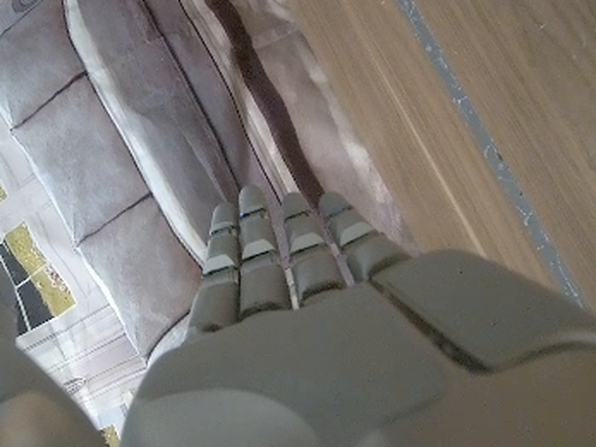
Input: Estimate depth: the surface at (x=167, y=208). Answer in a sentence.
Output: The depth of the surface at (x=167, y=208) is 52.2 centimetres.
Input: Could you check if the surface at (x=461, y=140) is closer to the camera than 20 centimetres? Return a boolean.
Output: false
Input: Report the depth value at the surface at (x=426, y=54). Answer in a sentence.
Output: From the viewpoint of this photo, the surface at (x=426, y=54) is 33.4 centimetres away.
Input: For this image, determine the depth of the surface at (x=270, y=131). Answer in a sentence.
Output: From where the picture was taken, the surface at (x=270, y=131) is about 57.6 centimetres away.
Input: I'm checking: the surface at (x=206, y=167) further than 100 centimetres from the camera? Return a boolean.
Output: false
